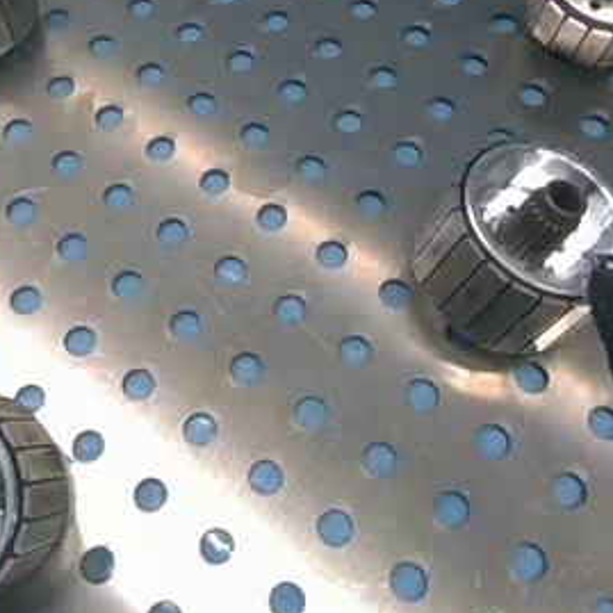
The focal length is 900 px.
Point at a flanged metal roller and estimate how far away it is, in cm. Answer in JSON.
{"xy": [507, 244], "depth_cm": 17.0}
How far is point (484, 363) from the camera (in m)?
0.189
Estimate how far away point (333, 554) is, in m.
0.171
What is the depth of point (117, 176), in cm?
21.3
